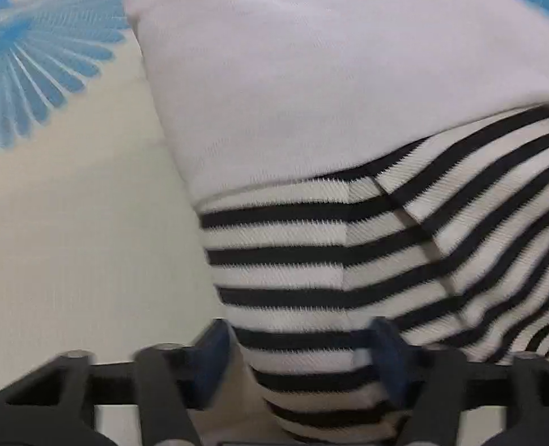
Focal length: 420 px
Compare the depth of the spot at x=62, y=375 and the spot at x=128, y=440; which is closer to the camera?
the spot at x=62, y=375
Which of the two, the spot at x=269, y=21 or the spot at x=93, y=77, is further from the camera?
the spot at x=93, y=77
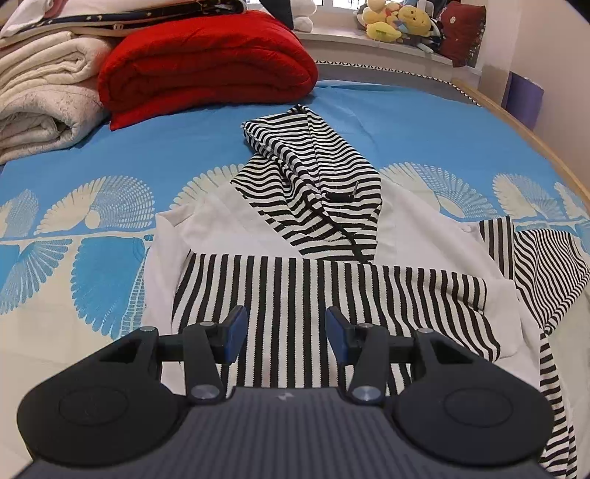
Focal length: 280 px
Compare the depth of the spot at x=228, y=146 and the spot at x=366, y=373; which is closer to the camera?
the spot at x=366, y=373
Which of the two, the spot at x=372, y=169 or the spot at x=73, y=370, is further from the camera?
the spot at x=372, y=169
